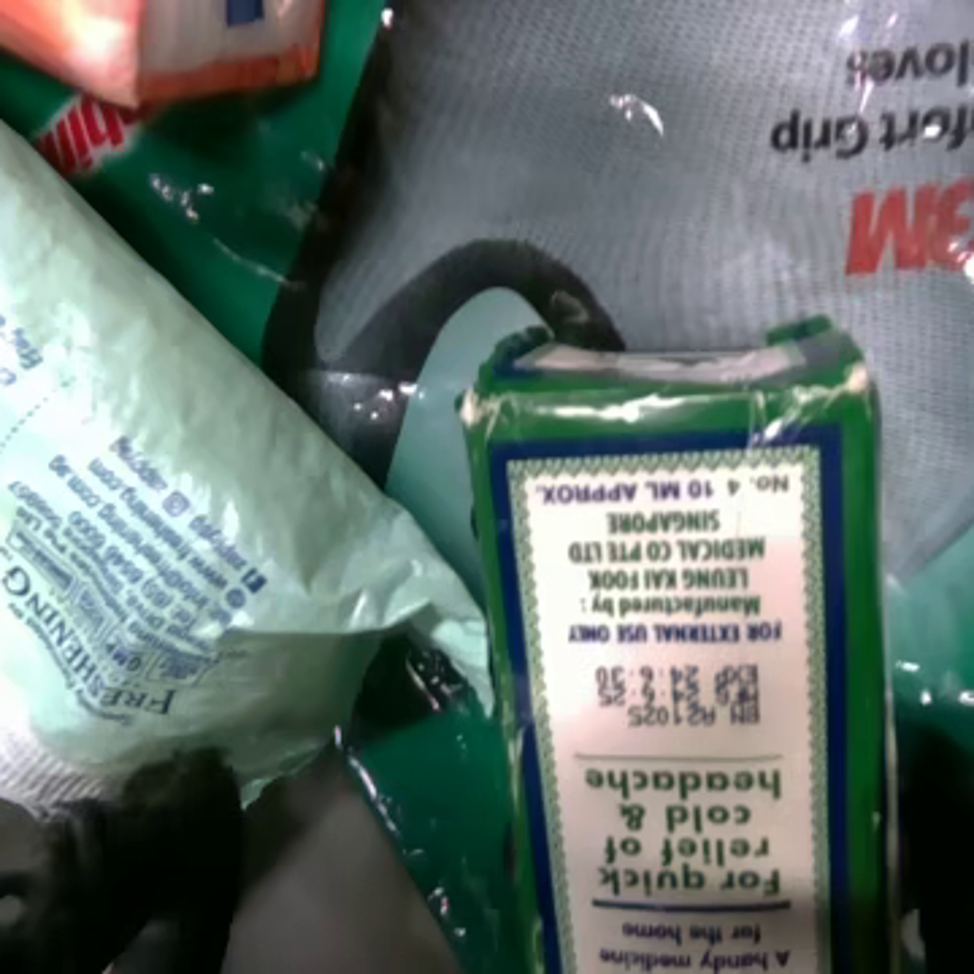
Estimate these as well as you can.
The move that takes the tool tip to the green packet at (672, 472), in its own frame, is 0.3 in to the right, 1.8 in up and 0.5 in back.
